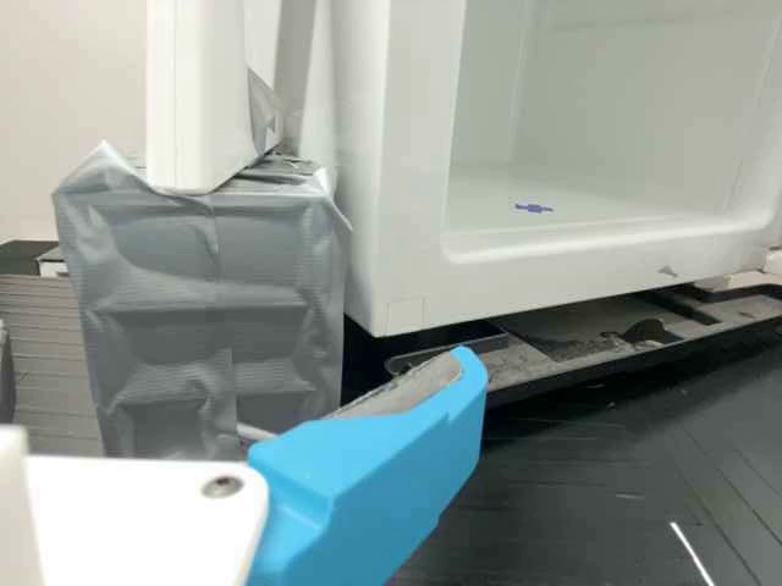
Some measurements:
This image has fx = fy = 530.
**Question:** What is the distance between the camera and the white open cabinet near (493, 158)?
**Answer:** 52.9 centimetres.

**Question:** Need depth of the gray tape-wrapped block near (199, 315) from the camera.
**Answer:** 18.9 centimetres.

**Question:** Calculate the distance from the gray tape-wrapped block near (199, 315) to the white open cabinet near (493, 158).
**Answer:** 40.4 centimetres.

